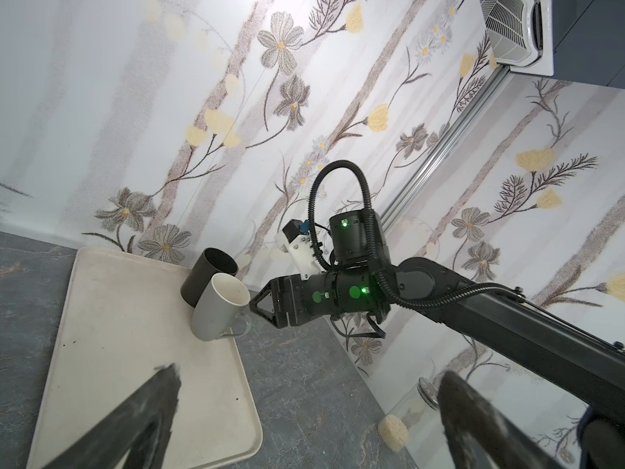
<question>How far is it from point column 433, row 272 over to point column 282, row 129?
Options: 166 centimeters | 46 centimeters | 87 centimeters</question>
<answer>46 centimeters</answer>
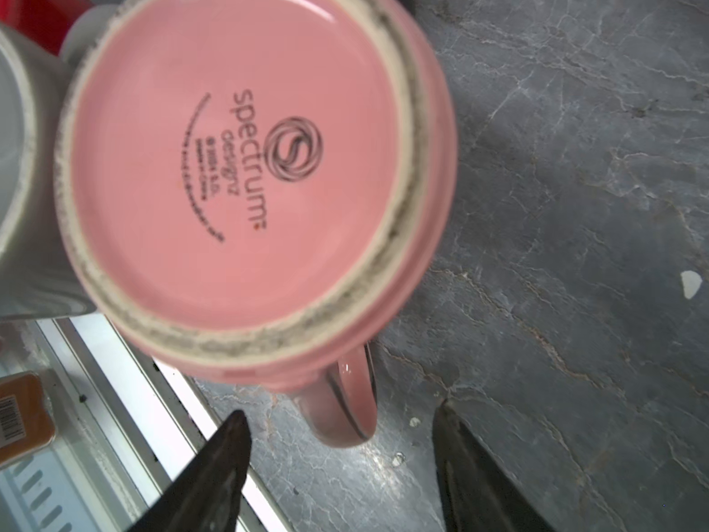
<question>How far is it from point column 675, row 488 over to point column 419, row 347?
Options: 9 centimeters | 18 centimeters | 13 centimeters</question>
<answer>13 centimeters</answer>
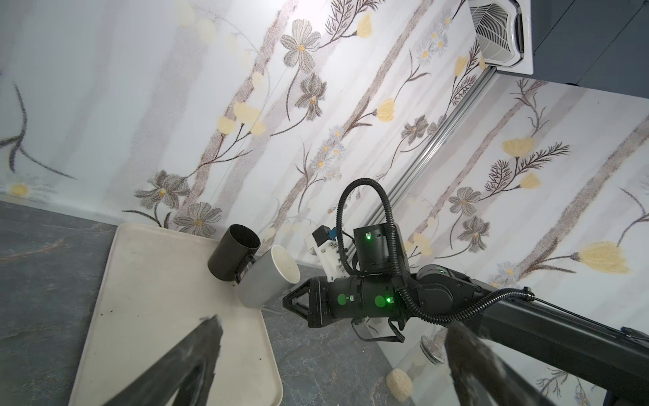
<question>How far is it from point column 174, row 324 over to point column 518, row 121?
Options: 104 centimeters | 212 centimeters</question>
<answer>104 centimeters</answer>
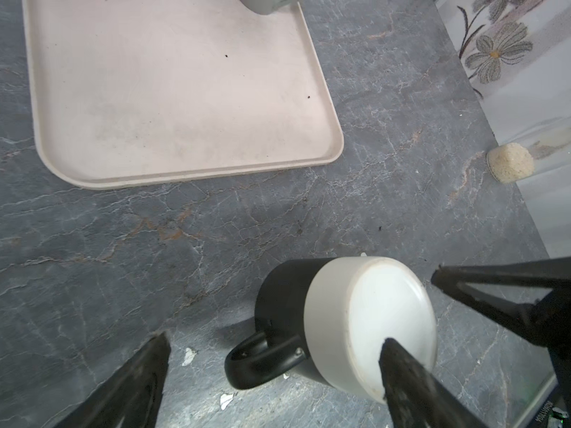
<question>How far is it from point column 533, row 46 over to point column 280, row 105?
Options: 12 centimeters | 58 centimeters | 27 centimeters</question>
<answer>58 centimeters</answer>
